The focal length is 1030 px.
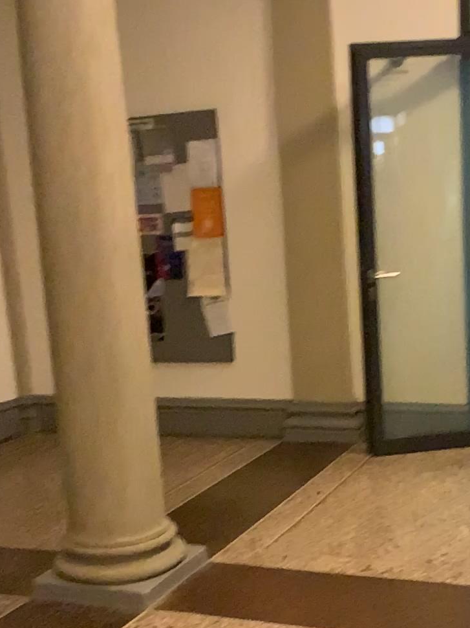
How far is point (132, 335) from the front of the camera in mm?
4019

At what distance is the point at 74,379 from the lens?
13.0 ft

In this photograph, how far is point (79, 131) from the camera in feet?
12.6

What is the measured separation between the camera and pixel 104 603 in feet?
12.8

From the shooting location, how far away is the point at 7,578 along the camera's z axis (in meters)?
4.35

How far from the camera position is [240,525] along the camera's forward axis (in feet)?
15.5

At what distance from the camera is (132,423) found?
13.3 feet

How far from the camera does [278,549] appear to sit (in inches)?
172

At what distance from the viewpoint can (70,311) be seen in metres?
3.94
